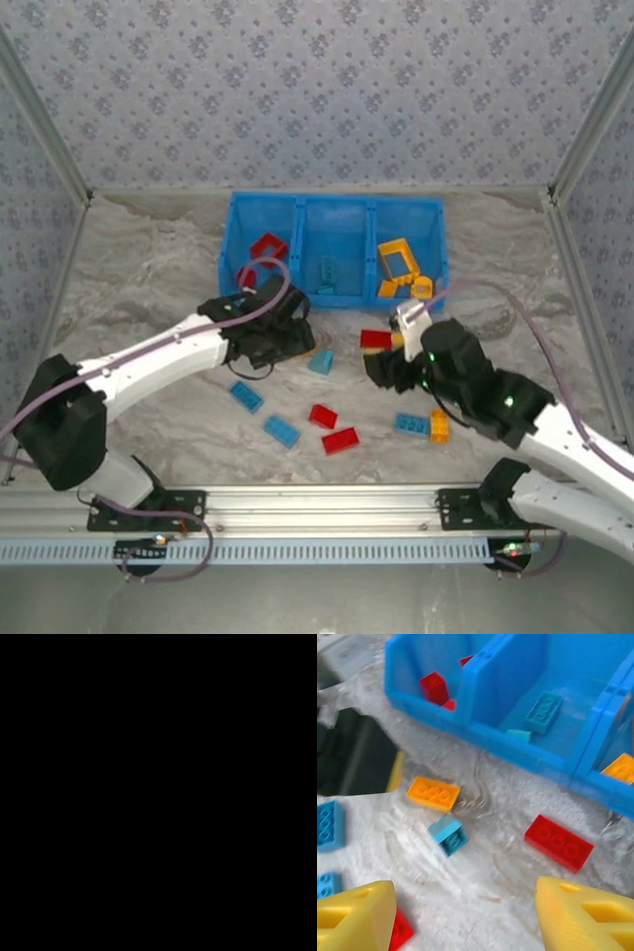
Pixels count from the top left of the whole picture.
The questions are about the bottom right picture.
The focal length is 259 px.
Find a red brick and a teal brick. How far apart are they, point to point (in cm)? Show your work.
Red brick: at (559, 843), depth ≈ 26.8 cm
Teal brick: at (448, 834), depth ≈ 26.5 cm
Difference across the image ≈ 11.6 cm
Depth difference = 26.8 - 26.5 = 0.3 cm
Total distance = √(difference across the image² + depth difference²) = √(11.6² + 0.3²) = 11.6 cm
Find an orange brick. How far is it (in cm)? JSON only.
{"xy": [433, 793], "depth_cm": 33.0}
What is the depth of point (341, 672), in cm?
19.0
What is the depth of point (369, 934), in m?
0.07
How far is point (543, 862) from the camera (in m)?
0.28
